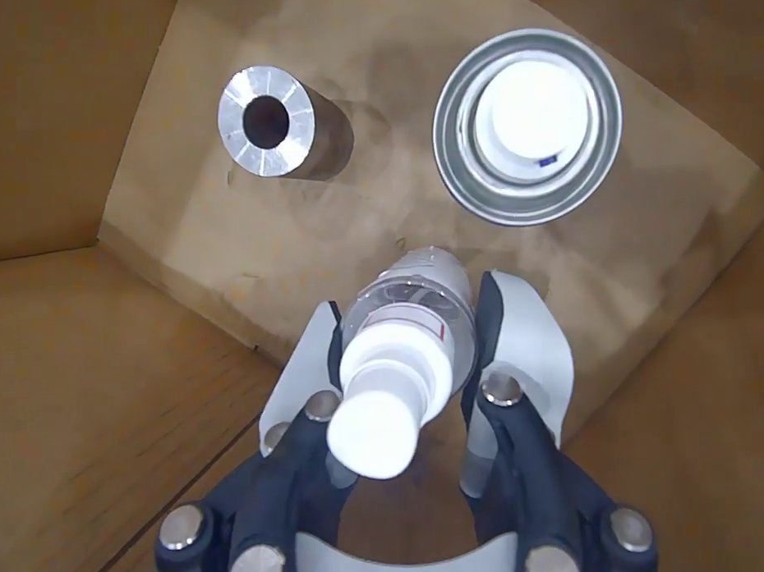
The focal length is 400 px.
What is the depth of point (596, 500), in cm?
7.6
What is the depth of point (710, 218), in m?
0.17
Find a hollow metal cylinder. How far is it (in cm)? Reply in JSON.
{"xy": [268, 121], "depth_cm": 15.3}
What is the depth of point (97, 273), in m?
0.21
